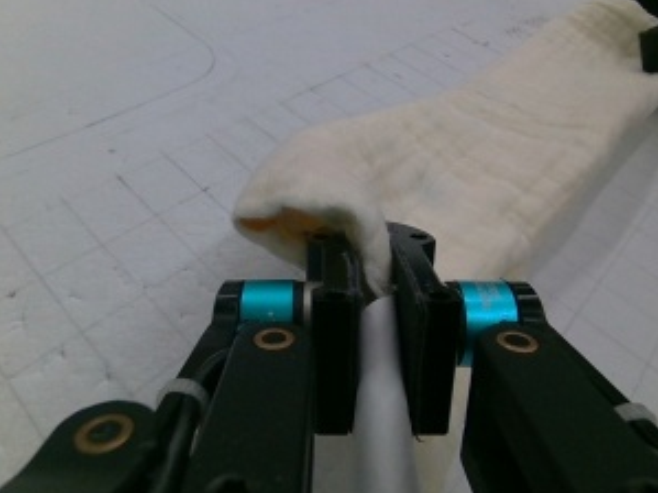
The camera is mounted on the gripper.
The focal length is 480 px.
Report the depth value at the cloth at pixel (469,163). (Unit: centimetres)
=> 19.0 cm
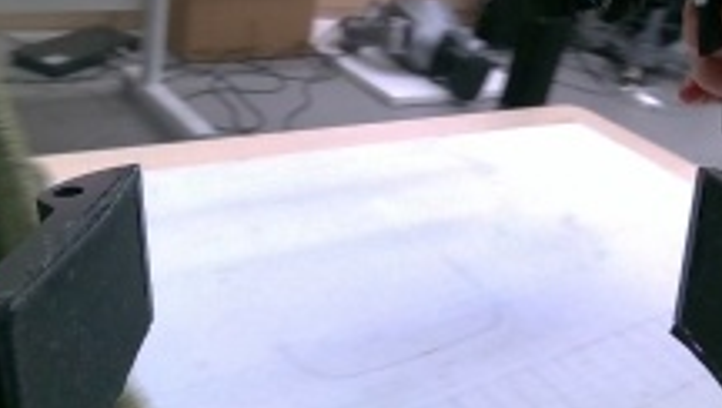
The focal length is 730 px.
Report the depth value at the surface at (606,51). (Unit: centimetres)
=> 369.7 cm
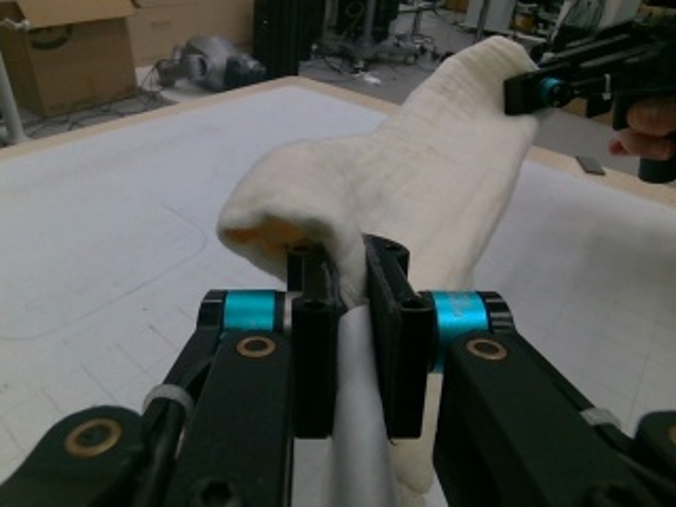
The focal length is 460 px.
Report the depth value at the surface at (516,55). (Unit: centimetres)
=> 29.1 cm
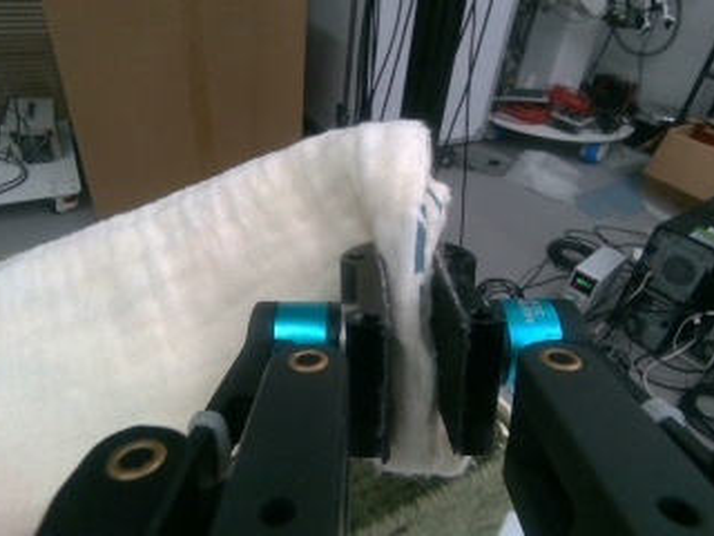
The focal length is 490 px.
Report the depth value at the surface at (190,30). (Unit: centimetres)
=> 142.0 cm
